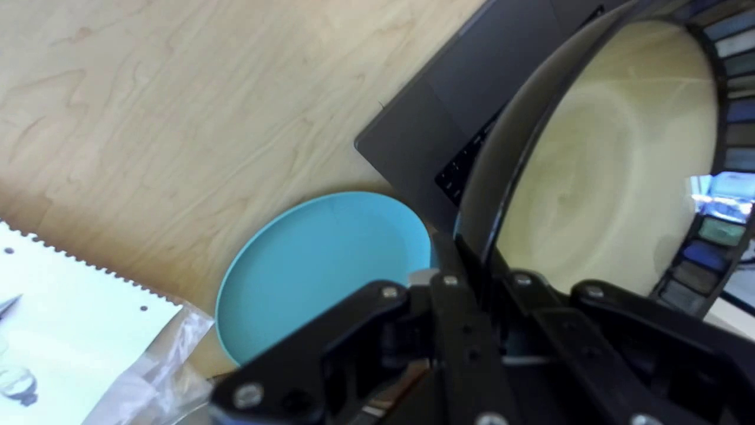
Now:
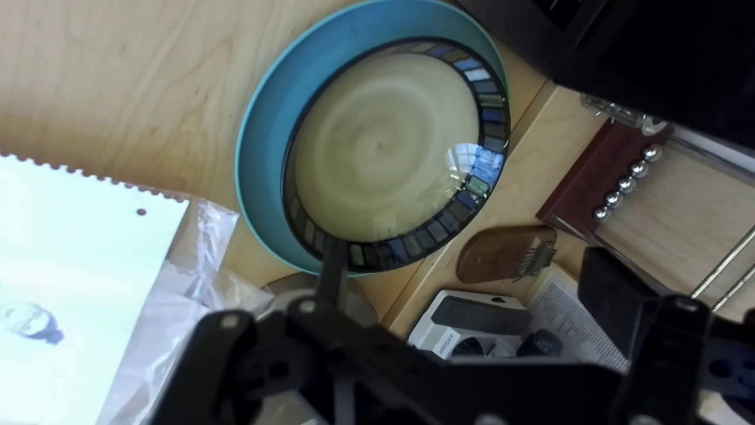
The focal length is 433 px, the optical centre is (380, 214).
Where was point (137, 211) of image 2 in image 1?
[140, 307]
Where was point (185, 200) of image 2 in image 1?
[179, 304]
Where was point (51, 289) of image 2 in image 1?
[46, 358]
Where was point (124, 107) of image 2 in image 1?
[157, 230]
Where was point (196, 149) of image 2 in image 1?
[195, 265]
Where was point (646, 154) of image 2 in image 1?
hidden
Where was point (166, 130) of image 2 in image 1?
[179, 249]
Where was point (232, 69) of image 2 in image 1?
[241, 217]
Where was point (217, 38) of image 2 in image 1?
[239, 197]
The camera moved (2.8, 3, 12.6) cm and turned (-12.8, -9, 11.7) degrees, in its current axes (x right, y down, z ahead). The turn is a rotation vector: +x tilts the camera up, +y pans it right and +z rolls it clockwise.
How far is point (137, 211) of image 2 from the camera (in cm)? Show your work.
Match in image 1: (140, 307)
Lens distortion: small
Without the rotation = (140, 307) rotated by (12.8, 9, -11.7) degrees = (240, 242)
Disparity in x = 240 - 137 = 103 px
Pixels from centre = 240 - 380 = -140 px
Depth = (focal length * move right - pixels from centre * move ahead) / disparity = (433 * 2.8 - (-140) * 12.6) / 103 = (1212.4 - (-1764)) / 103 = 2976.4 / 103 = 28.9 cm
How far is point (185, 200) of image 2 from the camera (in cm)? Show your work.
Match in image 1: (179, 304)
Lens distortion: small
Without the rotation = (179, 304) rotated by (12.8, 9, -11.7) degrees = (272, 233)
Disparity in x = 272 - 185 = 87 px
Pixels from centre = 272 - 380 = -108 px
Depth = (focal length * move right - pixels from centre * move ahead) / disparity = (433 * 2.8 - (-108) * 12.6) / 87 = (1212.4 - (-1360.8)) / 87 = 2573.2 / 87 = 29.6 cm
